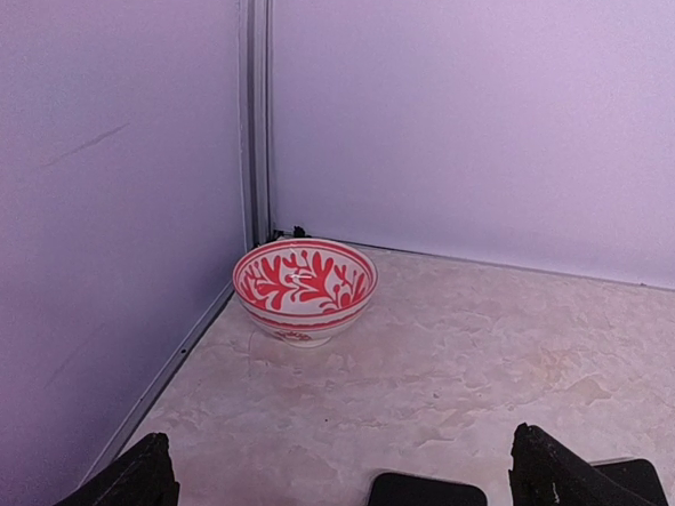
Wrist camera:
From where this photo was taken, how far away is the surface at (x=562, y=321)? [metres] 0.360 metres
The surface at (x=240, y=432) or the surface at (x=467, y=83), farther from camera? the surface at (x=467, y=83)
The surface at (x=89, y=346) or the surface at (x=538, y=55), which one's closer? the surface at (x=89, y=346)
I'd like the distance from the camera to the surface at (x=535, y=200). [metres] 0.447 metres
